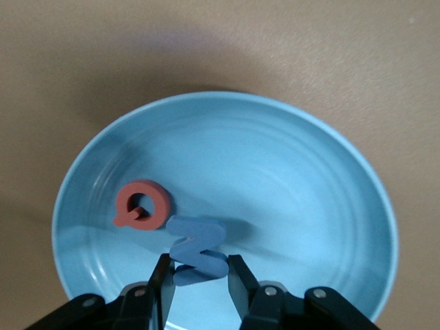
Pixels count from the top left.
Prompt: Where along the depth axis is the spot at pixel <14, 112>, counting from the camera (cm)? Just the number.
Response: 16.6

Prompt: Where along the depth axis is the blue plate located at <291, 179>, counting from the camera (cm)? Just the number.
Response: 16.1

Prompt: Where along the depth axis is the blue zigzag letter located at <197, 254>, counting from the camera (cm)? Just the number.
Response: 14.3

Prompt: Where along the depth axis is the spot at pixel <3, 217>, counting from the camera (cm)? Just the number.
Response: 18.9

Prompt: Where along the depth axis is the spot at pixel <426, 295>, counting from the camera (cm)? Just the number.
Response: 17.9

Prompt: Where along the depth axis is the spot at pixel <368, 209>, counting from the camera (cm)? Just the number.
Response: 15.1

